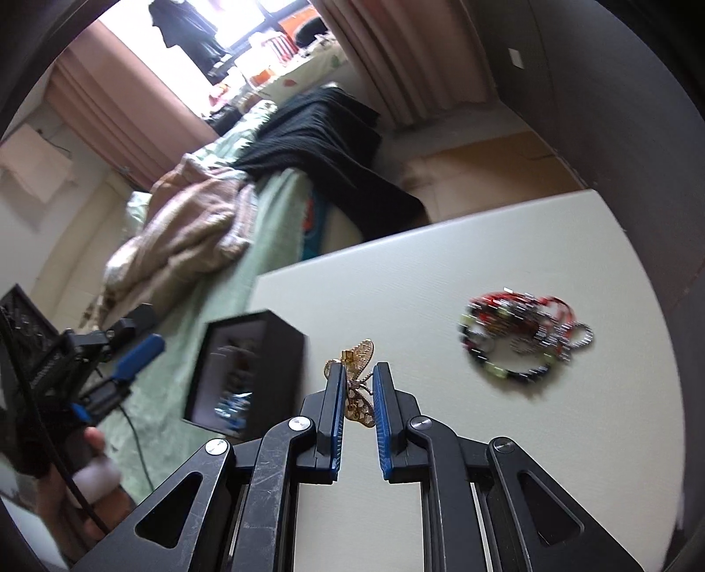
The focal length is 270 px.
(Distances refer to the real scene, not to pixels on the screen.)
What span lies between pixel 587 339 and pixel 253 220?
554mm

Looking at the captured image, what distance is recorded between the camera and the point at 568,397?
13.2cm

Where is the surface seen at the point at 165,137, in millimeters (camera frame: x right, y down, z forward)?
(-1326, -1147, 1274)

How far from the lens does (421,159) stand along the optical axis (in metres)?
1.10

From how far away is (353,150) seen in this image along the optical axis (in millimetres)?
881

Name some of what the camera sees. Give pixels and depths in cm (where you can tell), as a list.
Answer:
- black open-topped box [282,352]: 23.1 cm
- gold filigree butterfly brooch [356,373]

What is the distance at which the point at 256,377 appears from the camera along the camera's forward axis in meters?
0.20

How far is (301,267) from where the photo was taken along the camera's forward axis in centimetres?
33.2

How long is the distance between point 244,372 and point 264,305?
0.340 feet

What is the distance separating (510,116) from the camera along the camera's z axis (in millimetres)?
973

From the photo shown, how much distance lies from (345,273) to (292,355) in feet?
0.34

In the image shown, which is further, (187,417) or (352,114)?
(352,114)

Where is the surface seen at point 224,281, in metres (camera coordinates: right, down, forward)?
(-0.226, -0.034, 0.428)

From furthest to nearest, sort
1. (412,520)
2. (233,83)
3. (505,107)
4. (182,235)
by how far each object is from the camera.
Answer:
1. (233,83)
2. (505,107)
3. (182,235)
4. (412,520)

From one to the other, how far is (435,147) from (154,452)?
1.45 m

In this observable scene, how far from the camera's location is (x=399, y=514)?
146 millimetres

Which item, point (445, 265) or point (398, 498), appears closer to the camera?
point (398, 498)

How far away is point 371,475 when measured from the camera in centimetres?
17.2
